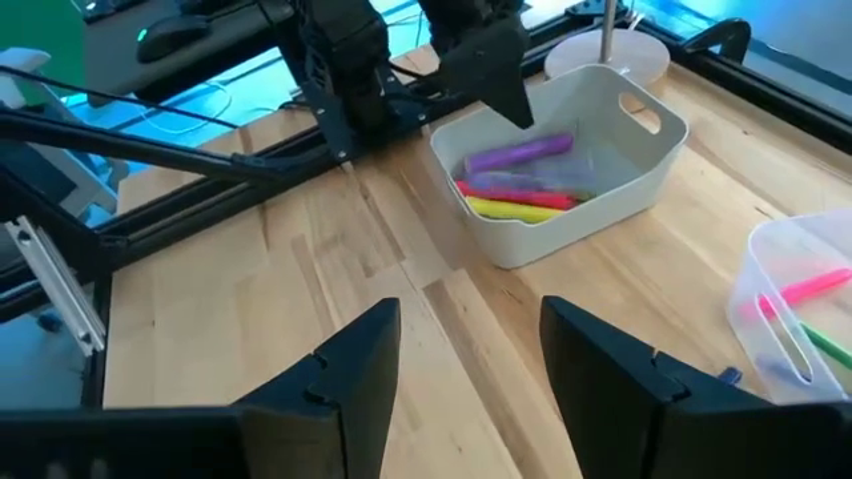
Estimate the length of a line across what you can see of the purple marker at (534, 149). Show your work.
True size ≈ 11.8 cm
Opposite edges: (467, 166), (573, 140)
Apparent size = √((573 - 467)² + (166 - 140)²) = 109 px
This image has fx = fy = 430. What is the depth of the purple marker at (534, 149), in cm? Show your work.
Distance = focal length × true size / apparent size = 430 × 11.8 / 109 = 46.6 cm
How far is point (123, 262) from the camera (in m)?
0.504
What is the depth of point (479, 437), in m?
0.316
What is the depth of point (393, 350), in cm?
9.1
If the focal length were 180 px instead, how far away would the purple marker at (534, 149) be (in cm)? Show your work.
Distance = focal length × true size / apparent size = 180 × 11.8 / 109 = 19.5 cm
